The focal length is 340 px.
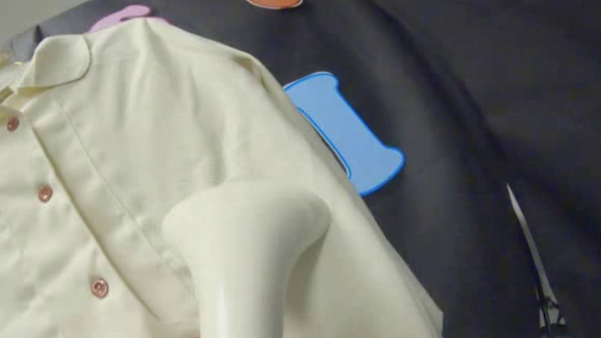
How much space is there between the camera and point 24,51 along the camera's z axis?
0.651 m

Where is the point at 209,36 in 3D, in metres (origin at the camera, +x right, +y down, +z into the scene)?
(-0.193, -0.374, 0.743)

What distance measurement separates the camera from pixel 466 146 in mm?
708

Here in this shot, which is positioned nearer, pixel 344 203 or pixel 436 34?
pixel 344 203

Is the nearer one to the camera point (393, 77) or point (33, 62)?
point (33, 62)

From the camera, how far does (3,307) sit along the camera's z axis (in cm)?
15.9

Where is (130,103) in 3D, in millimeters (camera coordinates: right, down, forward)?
(-141, -73, 267)

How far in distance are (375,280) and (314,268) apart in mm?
43

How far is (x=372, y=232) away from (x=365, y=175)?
436 millimetres

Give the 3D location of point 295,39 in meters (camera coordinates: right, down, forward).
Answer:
(0.000, -0.373, 0.791)

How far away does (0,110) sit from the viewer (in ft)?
0.732

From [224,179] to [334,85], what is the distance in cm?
56.0

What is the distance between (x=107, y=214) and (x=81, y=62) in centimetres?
20.0

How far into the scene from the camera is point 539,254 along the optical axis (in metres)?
0.709

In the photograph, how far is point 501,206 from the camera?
69.7cm

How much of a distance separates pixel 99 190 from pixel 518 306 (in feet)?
2.822

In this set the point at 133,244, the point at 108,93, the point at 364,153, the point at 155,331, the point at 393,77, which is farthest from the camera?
the point at 393,77

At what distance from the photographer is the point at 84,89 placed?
0.880 ft

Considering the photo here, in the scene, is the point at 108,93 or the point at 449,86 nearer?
the point at 108,93

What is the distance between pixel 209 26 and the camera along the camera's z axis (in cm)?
76.1

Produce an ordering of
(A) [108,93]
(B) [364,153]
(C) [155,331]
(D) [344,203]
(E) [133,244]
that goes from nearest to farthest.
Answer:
(C) [155,331] < (E) [133,244] < (D) [344,203] < (A) [108,93] < (B) [364,153]

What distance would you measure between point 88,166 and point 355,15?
32.86 inches

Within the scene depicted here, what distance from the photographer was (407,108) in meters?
0.721
